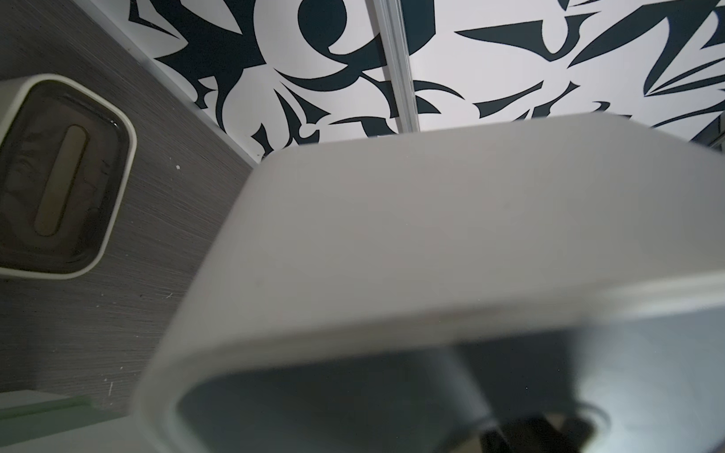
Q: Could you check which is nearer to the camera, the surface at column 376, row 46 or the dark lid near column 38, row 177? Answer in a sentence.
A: Out of the surface at column 376, row 46 and the dark lid near column 38, row 177, closest to the camera is the dark lid near column 38, row 177.
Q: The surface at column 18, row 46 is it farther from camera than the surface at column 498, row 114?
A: nope
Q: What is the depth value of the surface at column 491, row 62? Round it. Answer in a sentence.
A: The distance between the lens and the surface at column 491, row 62 is 0.46 meters.
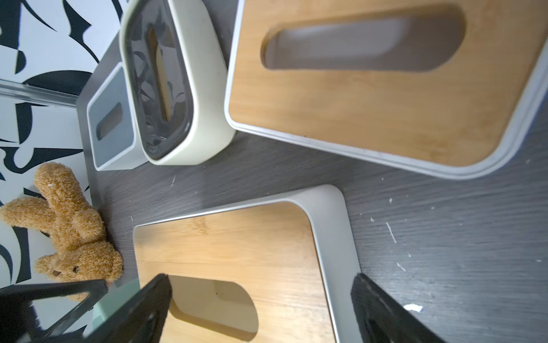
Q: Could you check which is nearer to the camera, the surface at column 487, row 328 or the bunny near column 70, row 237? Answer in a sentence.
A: Out of the surface at column 487, row 328 and the bunny near column 70, row 237, closest to the camera is the surface at column 487, row 328.
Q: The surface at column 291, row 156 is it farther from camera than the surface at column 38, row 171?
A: nope
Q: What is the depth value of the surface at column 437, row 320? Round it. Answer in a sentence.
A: The distance between the lens and the surface at column 437, row 320 is 0.14 meters.
